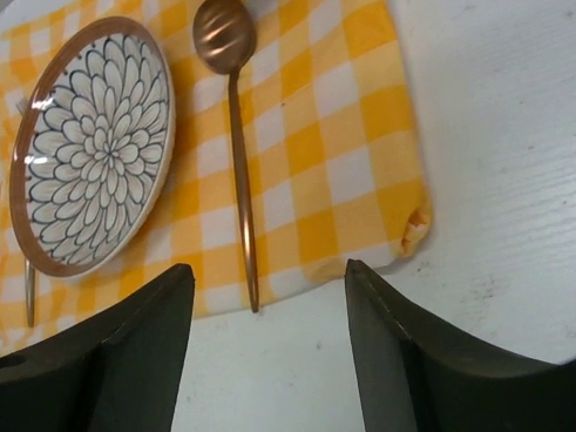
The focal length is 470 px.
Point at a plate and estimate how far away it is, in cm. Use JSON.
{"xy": [93, 147], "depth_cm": 39.1}
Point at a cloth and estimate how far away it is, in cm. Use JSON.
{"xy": [338, 188], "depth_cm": 23.8}
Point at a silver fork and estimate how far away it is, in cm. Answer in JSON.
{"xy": [28, 284], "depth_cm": 41.4}
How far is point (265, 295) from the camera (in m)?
0.269
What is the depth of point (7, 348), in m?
0.418
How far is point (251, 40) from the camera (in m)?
0.307
